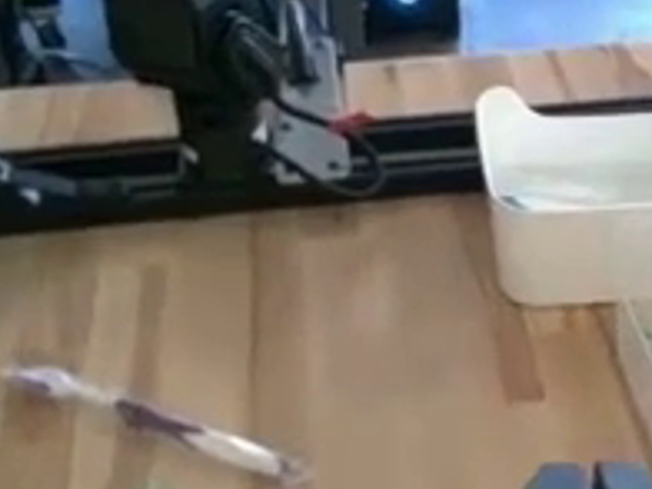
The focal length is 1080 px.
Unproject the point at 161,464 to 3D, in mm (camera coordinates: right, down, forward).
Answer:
(-87, 119, 598)

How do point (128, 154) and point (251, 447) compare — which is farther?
point (128, 154)

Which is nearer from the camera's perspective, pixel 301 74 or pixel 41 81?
pixel 301 74

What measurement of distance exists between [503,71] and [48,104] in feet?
1.168

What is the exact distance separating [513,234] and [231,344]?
18.2 cm

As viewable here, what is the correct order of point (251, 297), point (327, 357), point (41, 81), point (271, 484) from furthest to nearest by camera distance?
1. point (41, 81)
2. point (251, 297)
3. point (327, 357)
4. point (271, 484)

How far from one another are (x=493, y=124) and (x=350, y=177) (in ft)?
0.359

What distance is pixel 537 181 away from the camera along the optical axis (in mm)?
729

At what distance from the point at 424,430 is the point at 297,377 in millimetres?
86

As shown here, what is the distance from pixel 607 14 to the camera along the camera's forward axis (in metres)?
2.718

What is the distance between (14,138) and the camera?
85.4 centimetres

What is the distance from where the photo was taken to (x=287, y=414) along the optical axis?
0.618 meters

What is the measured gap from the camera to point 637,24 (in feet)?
8.716

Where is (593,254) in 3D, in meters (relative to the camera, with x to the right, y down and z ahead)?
(0.160, 0.005, 0.633)

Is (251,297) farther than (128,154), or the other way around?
(128,154)

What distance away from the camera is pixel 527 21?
2.716m

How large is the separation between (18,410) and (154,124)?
0.938 ft

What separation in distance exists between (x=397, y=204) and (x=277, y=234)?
8.6cm

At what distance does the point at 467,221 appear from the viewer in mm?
742

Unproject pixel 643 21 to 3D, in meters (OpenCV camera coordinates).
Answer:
(0.795, -0.560, 2.670)

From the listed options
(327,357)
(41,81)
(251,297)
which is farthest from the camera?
(41,81)

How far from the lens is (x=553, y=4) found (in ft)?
9.141

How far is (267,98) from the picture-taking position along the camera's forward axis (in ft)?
2.379
